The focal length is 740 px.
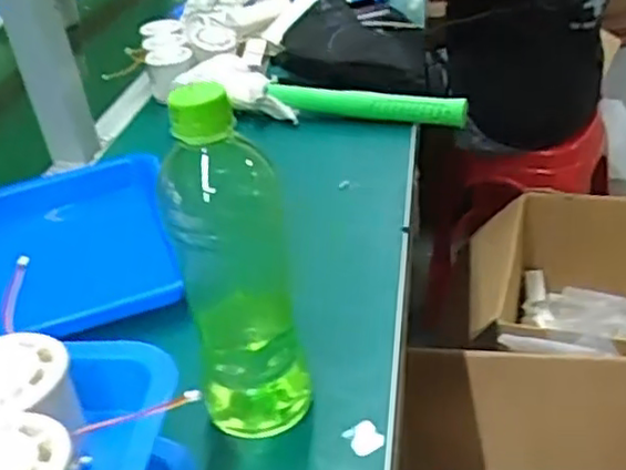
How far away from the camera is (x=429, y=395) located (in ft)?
3.02

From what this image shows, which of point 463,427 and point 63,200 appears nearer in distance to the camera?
point 63,200

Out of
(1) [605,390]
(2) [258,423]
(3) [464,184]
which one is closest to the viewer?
(2) [258,423]

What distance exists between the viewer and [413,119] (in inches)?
31.67

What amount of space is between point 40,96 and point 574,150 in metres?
0.95

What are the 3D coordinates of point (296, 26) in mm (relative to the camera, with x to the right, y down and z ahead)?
(-23, -291, 1030)

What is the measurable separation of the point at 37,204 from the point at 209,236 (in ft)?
1.37

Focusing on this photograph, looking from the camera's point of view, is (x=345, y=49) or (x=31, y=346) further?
(x=345, y=49)

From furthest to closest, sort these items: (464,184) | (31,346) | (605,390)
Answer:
(464,184), (605,390), (31,346)

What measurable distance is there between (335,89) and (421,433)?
442 mm

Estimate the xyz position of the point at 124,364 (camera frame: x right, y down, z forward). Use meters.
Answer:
(-0.099, 0.068, 0.391)

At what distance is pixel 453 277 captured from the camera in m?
1.37

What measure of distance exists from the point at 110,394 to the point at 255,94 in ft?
1.65

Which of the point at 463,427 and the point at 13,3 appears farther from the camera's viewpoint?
the point at 463,427

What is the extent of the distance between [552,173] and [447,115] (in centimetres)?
64.4

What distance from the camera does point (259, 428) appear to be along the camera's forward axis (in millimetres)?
447

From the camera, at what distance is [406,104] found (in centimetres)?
79.5

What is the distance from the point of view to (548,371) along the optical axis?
0.89 meters

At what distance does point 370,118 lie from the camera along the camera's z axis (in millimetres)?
820

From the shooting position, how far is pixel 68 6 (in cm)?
130.5

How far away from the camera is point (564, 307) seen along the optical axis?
50.25 inches

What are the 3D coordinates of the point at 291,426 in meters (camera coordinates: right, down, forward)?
(-0.013, 0.117, 0.452)

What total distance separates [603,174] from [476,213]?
26.6 cm
